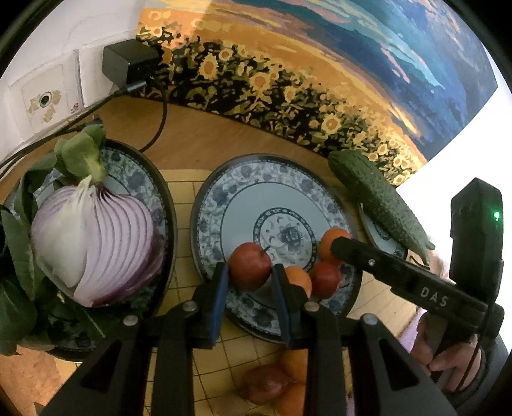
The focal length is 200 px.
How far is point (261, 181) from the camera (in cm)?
19.1
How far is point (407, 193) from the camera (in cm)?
31.5
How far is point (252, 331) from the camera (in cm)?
11.5
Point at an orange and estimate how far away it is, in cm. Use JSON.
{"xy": [297, 276], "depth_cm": 13.1}
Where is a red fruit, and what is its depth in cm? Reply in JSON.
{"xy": [249, 263], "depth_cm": 11.8}
